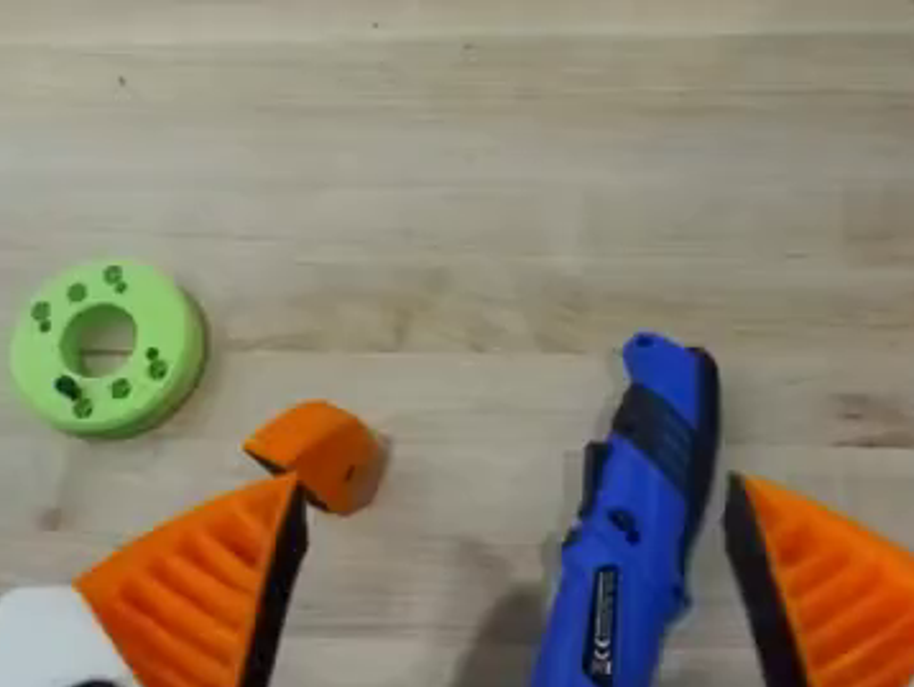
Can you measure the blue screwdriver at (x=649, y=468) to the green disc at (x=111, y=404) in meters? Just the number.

0.251

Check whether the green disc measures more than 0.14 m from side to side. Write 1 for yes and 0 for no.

0

